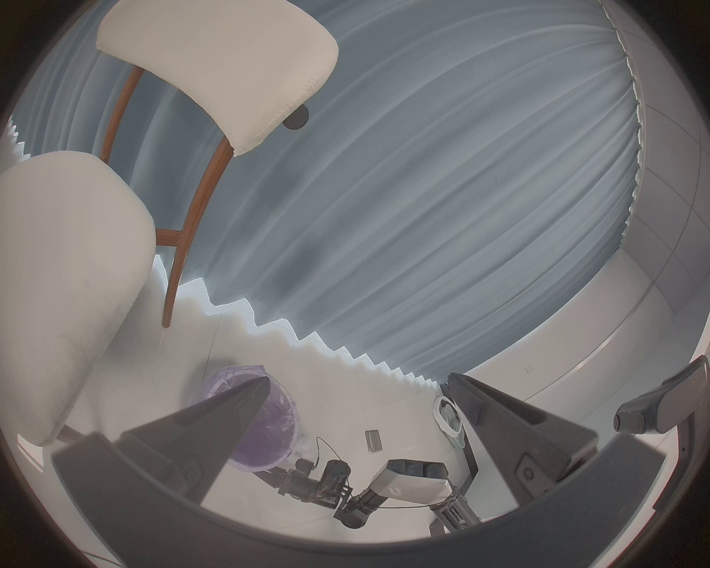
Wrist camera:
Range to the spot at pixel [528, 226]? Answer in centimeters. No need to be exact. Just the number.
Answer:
65
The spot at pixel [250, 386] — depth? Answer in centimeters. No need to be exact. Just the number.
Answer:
7
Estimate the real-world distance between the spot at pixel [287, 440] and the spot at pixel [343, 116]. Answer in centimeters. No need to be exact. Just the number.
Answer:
77
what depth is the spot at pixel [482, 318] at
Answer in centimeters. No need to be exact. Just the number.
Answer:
108
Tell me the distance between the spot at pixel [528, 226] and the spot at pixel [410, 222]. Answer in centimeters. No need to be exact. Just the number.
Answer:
59
